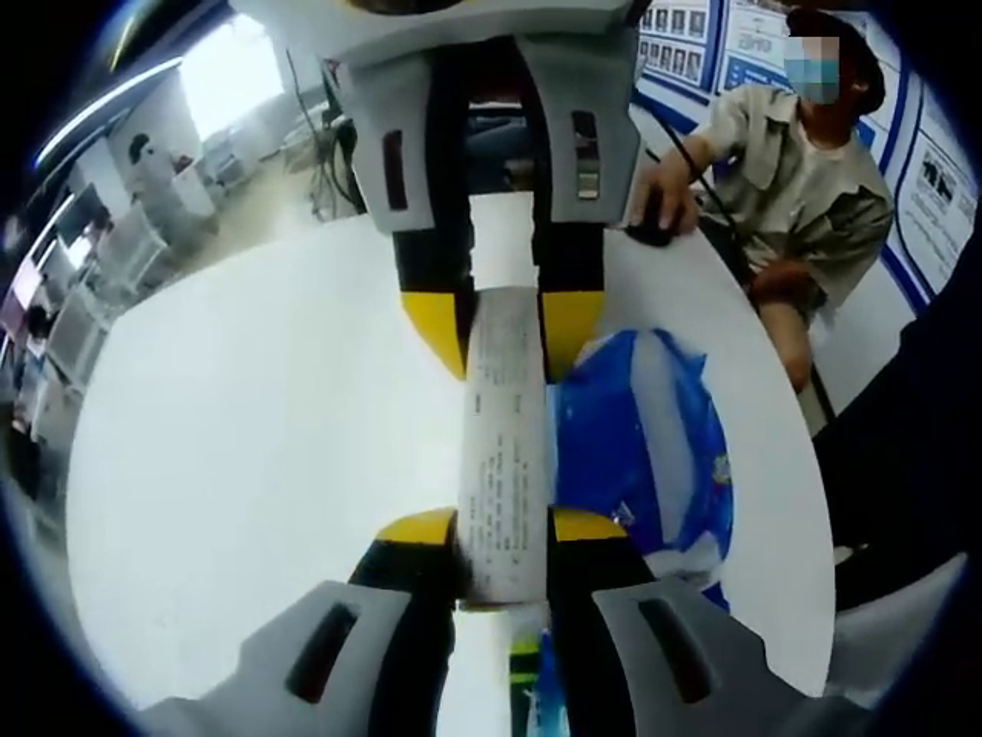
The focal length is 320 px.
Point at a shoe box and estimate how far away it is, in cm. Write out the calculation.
Location: (507, 447)
Endpoints: (462, 447), (545, 447)
Size in the image = 545 − 462 = 83 px
Real size ≈ 2.8 cm
Depth = focal length × real size / size in the image = 320 × 2.8 / 83 = 10.8 cm
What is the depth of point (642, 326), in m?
0.234
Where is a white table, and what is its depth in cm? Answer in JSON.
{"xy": [260, 459], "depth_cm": 18.3}
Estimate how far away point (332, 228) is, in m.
0.330
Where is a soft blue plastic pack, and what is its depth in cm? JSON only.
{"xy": [645, 447], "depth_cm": 13.3}
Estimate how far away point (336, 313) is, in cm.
25.2
